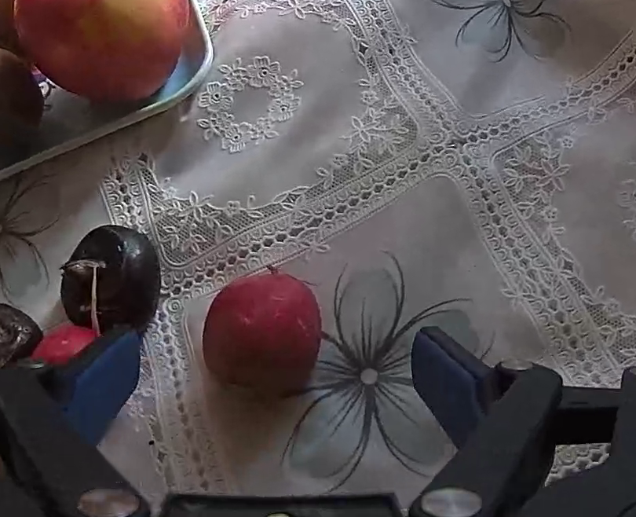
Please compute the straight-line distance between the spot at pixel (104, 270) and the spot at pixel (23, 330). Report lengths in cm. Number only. 4.7
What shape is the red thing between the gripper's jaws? It is roundish, like a slightly stretched ball.
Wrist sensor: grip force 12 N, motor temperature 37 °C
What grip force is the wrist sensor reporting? 12 N
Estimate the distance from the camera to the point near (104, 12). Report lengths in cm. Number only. 19.5
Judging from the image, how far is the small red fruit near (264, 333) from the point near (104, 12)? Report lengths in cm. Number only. 13.1
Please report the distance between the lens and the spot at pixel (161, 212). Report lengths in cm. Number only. 23.5
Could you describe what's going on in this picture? A gripper with two dark jaws is poised over a pale tablecloth with a lacy, floral pattern. A round red item sits between the jaws, with dark and red items to its left. At the top left, a red and yellow fruit rests on a light-rimmed tray.
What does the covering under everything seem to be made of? It looks like a smooth plastic or fabric sheet with a lace-like pattern.
